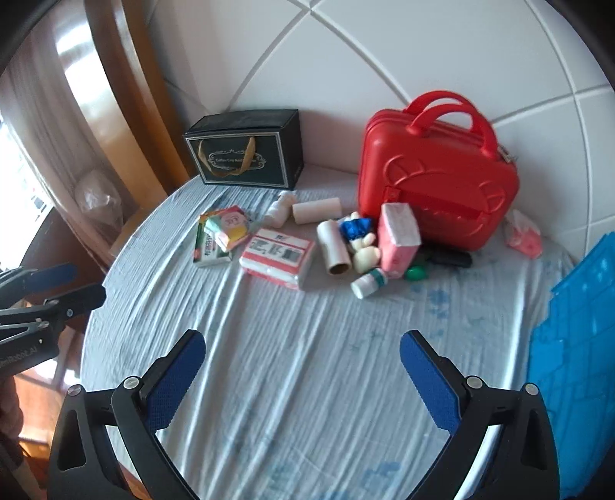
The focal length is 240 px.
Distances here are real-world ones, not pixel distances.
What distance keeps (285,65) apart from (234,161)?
0.27 metres

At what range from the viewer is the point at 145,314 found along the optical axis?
16.77 inches

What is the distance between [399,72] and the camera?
335 mm

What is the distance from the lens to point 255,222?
0.48 m

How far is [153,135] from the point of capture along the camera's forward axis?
55.2 centimetres

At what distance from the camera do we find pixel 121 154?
600 mm

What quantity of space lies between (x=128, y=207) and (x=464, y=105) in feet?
4.74

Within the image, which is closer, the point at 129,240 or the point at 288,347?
the point at 288,347

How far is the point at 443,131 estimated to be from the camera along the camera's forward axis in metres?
0.29

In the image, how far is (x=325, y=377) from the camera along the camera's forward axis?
34.7 centimetres

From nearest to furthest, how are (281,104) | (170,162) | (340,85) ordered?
(340,85), (281,104), (170,162)

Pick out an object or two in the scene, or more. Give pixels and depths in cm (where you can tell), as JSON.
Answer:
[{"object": "closed red carry case", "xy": [438, 180], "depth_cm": 32.0}, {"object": "pink packet", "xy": [524, 234]}, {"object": "green-and-yellow box", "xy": [209, 240], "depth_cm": 48.5}, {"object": "tall pink box", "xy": [399, 237], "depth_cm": 34.0}, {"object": "pink-and-white box", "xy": [278, 255], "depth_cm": 41.3}, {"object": "blue ridged mat", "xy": [572, 330]}]

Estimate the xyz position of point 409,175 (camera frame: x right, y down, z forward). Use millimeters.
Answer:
(166, -137, 332)

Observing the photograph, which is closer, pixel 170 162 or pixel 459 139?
pixel 459 139

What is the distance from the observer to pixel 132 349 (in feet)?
1.26

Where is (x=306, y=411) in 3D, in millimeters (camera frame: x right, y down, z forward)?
(4, 234, 320)

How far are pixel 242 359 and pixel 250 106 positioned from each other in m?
0.60

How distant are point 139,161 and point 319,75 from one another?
2.072ft
